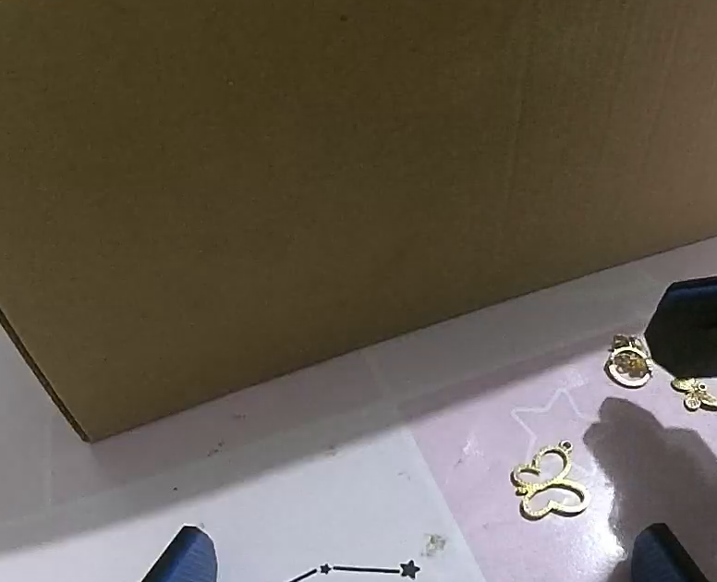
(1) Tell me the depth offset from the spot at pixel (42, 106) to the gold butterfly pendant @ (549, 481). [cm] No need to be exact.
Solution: 4 cm
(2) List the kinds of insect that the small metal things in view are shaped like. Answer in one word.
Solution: Butterfly
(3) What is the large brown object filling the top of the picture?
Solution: It is a cardboard box.
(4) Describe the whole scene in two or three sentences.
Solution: A large brown cardboard box stands on a pale pink and white surface printed with stars. A few gold charms, including butterfly shapes, lie on the surface to the right. Dark parts, likely of the gripper, show at the right and bottom edges.
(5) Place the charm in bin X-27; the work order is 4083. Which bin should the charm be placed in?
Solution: The charm should go in bin X-27.
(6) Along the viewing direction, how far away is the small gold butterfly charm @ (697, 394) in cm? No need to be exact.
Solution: 14 cm
